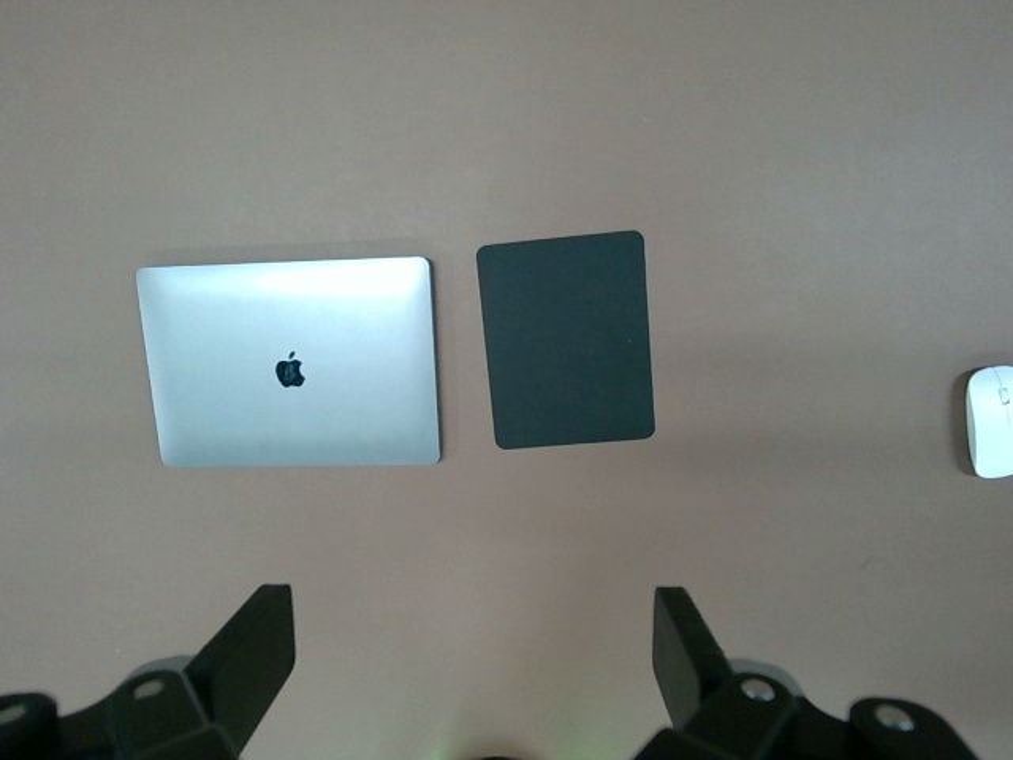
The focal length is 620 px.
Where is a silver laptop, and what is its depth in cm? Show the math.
Location: (296, 363)
Edges: (150, 371), (434, 360)
Size in the image = √((434 - 150)² + (371 - 360)²) = 284 px
Actual size ≈ 30.6 cm
Distance = focal length × actual size / size in the image = 620 × 30.6 / 284 = 66.8 cm
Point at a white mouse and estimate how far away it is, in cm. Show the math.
Location: (990, 387)
Edges: (990, 368), (990, 477)
Size in the image = 477 - 368 = 109 px
Actual size ≈ 10.9 cm
Distance = focal length × actual size / size in the image = 620 × 10.9 / 109 = 62.0 cm
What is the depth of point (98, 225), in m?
0.626
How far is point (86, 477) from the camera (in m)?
0.677
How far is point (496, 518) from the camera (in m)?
0.658
